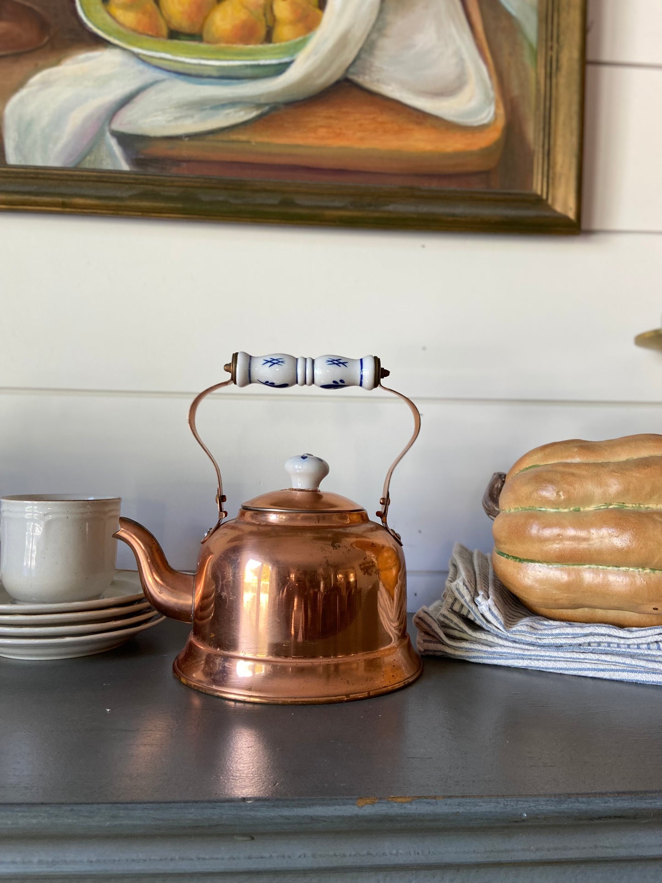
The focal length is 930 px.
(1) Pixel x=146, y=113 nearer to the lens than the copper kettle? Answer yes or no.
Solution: No
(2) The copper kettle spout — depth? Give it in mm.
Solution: 678 millimetres
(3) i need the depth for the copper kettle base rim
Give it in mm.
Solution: 617 millimetres
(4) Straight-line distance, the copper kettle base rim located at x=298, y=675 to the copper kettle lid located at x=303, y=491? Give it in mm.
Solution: 134 millimetres
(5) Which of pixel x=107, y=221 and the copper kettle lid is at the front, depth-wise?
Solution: The copper kettle lid
